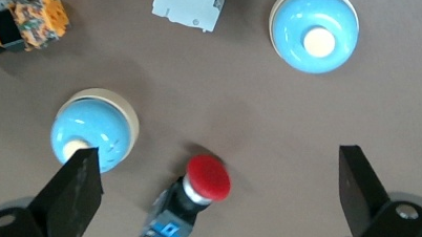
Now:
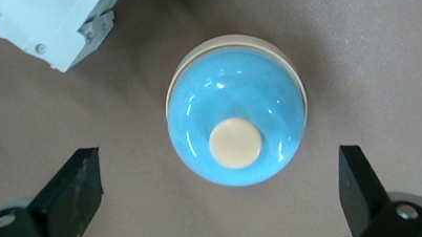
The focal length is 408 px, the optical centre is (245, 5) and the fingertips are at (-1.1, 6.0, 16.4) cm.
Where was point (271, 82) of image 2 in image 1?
[330, 5]
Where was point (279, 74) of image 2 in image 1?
[334, 0]
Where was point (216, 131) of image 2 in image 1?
[306, 40]
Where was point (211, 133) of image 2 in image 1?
[303, 42]
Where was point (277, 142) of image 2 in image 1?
[343, 38]
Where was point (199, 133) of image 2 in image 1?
[297, 44]
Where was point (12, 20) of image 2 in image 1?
[176, 10]
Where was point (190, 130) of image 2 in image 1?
[291, 45]
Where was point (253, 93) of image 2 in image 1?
[321, 14]
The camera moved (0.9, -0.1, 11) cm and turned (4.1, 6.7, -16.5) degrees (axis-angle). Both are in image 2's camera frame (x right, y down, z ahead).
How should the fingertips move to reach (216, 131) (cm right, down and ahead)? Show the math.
Same point in image 1: (306, 40)
Lens distortion: small
With the camera's turn undone = (306, 40) rotated by (-4.1, -6.7, 16.5) degrees = (242, 78)
Parallax in y = 78 - 131 = -53 px
Pixels from centre = 78 - 5 = 73 px
Depth = (focal length * move down - pixels from centre * move ahead) / parallax = (408 * (-0.1) - 73 * 11) / (-53) = (-40.8 - 803) / (-53) = -843.8 / (-53) = 15.9 cm
Right of the camera = (x - centre x) * depth / focal length = (216 - 245) * 15.9 / 408 = -1.1 cm
Down from the camera = (y - centre y) * depth / focal length = (131 - 5) * 15.9 / 408 = 4.9 cm
Offset = (right, down, depth) - fingertips = (-1.1, 4.9, 15.9) - (-1.1, 6.0, 16.4) = (0.0, -1.1, -0.5) cm
Between the fingers? maybe
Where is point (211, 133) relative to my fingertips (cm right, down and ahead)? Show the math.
Same point in image 1: (303, 42)
Lens distortion: small
With the camera's turn undone = (303, 42) rotated by (-4.1, -6.7, 16.5) degrees = (239, 79)
Parallax in y = 79 - 133 = -54 px
Pixels from centre = 79 - 5 = 74 px
Depth = (focal length * move down - pixels from centre * move ahead) / parallax = (408 * (-0.1) - 74 * 11) / (-54) = (-40.8 - 814) / (-54) = -854.8 / (-54) = 15.8 cm
Right of the camera = (x - centre x) * depth / focal length = (211 - 245) * 15.8 / 408 = -1.3 cm
Down from the camera = (y - centre y) * depth / focal length = (133 - 5) * 15.8 / 408 = 5.0 cm
Offset = (right, down, depth) - fingertips = (-1.3, 5.0, 15.8) - (-1.1, 6.0, 16.4) = (-0.2, -1.0, -0.6) cm
Between the fingers? maybe
